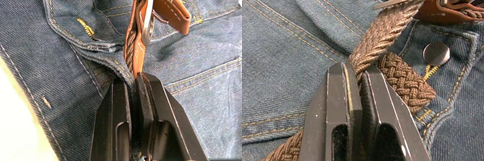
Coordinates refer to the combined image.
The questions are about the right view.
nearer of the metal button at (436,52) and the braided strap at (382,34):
The braided strap
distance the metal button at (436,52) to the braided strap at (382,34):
2 in
